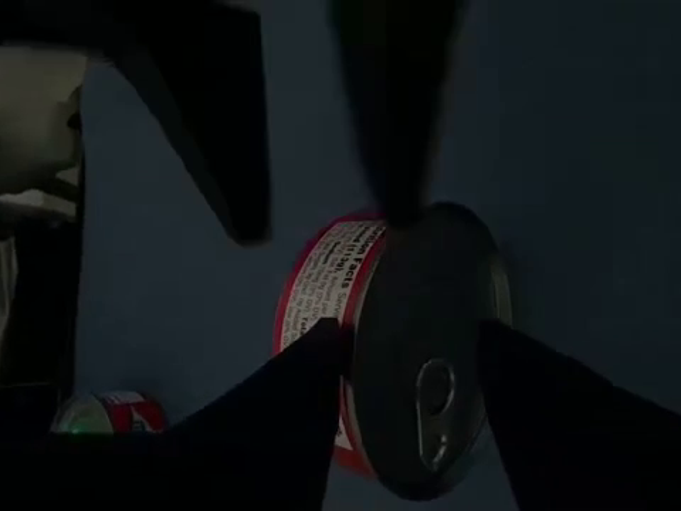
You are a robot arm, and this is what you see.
### i need the depth for pixel (514, 291)
Give it in millimetres. Roughly is fine.
167

### Straight-line distance, pixel (222, 243) to pixel (525, 259), in millimetres? Roughly is fine.
172

### Depth reading at pixel (607, 351), in millimetres? Roughly is fine.
145

### How do pixel (222, 243) and pixel (453, 240) compare, which is closer to the camera?
pixel (453, 240)

### Along the viewing direction, how far away is pixel (454, 278), in millimetres? Roughly is fine.
131

### Give me the depth of pixel (670, 372). Give it in millimetres. Roughly is fine.
135

### quick q: pixel (525, 259) under 70 millimetres from the cam? (Y/N)
N.

